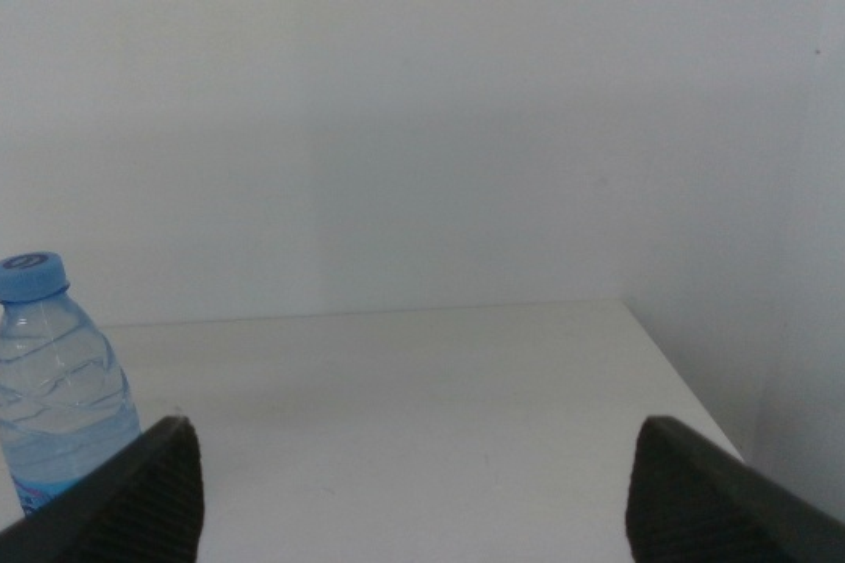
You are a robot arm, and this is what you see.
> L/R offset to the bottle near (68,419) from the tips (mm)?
left by 155 mm
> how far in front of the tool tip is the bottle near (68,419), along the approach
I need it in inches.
approximately 7.6 in
